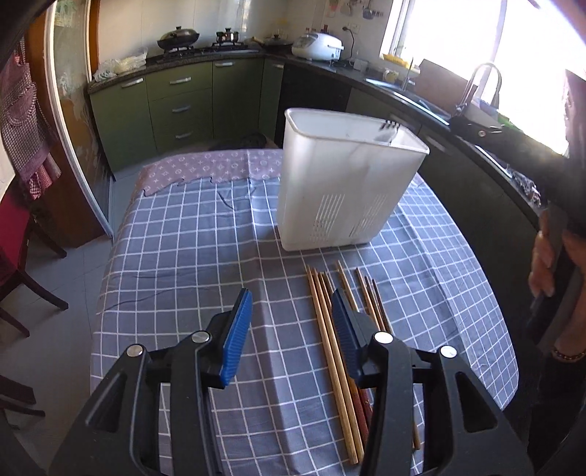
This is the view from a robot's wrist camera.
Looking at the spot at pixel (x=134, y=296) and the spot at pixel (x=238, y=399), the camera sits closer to the spot at pixel (x=238, y=399).
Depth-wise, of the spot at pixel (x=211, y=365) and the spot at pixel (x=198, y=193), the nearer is the spot at pixel (x=211, y=365).
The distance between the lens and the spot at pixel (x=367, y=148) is 6.8 inches.
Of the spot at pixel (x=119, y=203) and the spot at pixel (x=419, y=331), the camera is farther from the spot at pixel (x=119, y=203).
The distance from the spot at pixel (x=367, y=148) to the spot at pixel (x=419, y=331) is 9.0 inches.
